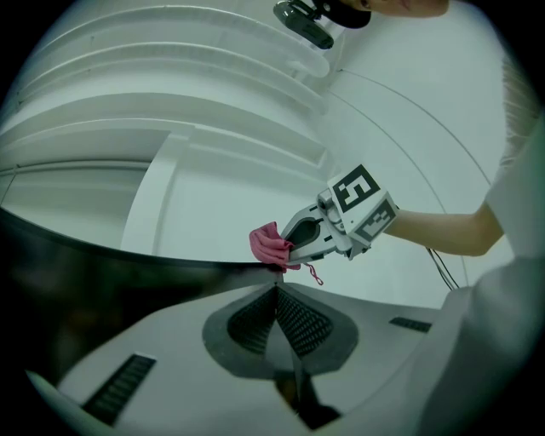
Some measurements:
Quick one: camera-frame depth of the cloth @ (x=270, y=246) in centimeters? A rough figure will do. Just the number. 20
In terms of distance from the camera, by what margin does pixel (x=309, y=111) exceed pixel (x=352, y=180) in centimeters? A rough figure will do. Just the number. 79
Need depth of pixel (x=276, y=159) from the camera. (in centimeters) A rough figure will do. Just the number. 70
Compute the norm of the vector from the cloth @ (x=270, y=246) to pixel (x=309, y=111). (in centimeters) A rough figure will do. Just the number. 129
